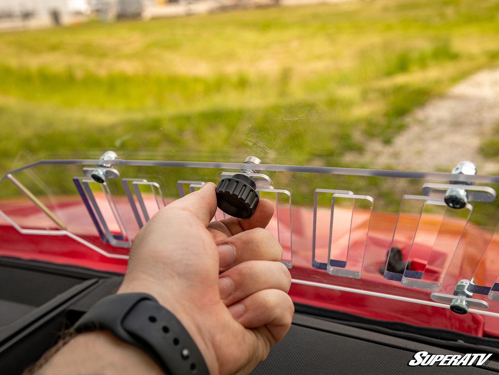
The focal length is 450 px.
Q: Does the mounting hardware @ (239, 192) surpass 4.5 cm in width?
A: No
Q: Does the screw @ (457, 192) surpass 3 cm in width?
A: No
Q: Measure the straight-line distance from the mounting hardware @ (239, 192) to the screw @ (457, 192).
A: Approx. 14 cm
